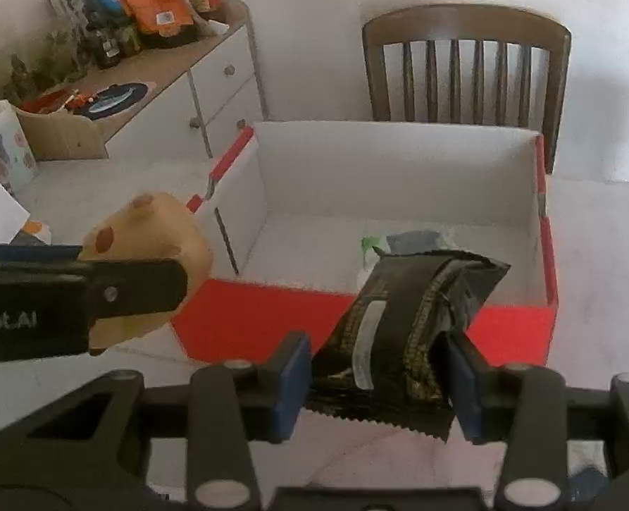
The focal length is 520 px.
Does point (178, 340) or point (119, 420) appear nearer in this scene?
point (119, 420)

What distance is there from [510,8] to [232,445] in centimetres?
115.4

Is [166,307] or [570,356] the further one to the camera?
[570,356]

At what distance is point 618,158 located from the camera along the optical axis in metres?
1.141

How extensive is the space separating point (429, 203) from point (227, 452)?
454 mm

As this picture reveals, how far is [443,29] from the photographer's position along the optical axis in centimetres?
103.0

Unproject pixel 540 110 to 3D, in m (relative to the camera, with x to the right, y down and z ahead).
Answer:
(0.502, -0.323, 1.065)

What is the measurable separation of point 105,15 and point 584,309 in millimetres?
1151

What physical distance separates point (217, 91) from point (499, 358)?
921 mm

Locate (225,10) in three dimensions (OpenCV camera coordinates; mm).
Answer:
(-222, -569, 1130)

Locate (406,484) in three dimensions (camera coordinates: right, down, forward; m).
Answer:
(0.057, 0.153, 0.322)

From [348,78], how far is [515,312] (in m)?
1.042

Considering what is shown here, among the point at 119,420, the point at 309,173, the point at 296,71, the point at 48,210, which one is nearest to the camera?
the point at 119,420

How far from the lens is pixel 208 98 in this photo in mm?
1034

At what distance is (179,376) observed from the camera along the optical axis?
1.382 ft

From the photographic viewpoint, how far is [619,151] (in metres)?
1.126

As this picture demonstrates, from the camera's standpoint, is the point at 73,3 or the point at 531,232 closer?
the point at 531,232

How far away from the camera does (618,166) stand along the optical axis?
3.779 ft

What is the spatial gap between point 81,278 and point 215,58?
3.334 feet

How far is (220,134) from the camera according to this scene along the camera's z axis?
110.4 cm

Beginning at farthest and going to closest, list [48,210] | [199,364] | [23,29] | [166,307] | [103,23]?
[103,23] → [23,29] → [48,210] → [199,364] → [166,307]

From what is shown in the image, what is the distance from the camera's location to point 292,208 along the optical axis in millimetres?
555

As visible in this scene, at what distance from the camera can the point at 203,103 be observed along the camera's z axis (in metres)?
1.021
